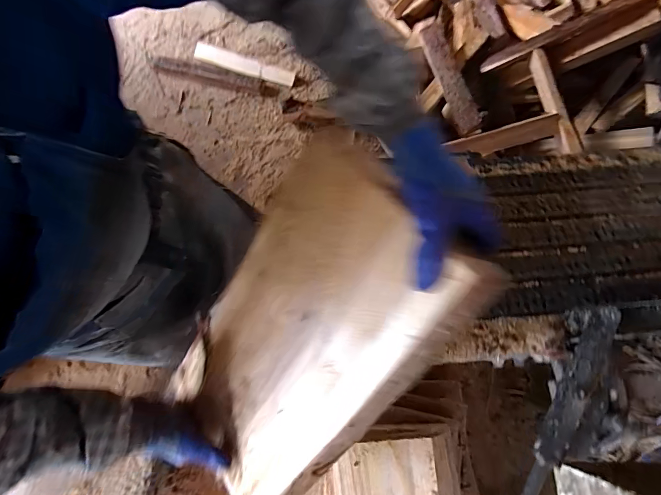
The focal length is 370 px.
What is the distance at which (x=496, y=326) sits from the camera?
0.513 meters

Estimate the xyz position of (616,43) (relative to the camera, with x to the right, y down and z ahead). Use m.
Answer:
(0.939, -0.669, 1.126)

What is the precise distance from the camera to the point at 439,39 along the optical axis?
1427 millimetres

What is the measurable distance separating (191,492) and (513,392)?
102.6 cm

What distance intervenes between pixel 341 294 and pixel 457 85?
4.219 ft

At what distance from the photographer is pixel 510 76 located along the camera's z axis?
4.710 ft

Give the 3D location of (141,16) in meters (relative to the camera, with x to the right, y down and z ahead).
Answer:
(-0.959, -1.179, 1.862)

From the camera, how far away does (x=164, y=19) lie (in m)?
1.755

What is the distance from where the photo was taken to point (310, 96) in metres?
1.678

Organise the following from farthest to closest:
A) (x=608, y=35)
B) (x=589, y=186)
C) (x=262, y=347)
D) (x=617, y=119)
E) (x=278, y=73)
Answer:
(x=278, y=73) > (x=617, y=119) > (x=608, y=35) > (x=589, y=186) > (x=262, y=347)

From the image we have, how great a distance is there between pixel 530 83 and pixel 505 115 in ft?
0.533

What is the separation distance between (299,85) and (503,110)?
0.931 metres

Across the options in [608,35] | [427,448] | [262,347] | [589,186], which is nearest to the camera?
[262,347]

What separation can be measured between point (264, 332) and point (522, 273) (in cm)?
38.2

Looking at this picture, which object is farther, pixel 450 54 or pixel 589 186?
pixel 450 54

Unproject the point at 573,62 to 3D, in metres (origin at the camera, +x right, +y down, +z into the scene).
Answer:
(0.870, -0.662, 1.236)

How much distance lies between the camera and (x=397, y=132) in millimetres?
320

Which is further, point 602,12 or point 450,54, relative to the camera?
point 450,54

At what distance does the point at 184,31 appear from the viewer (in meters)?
1.752

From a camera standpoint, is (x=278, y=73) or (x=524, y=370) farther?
(x=278, y=73)

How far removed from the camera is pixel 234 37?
179.8cm

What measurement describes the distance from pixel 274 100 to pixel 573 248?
144.7cm

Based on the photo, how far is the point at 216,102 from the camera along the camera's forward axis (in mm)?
1678
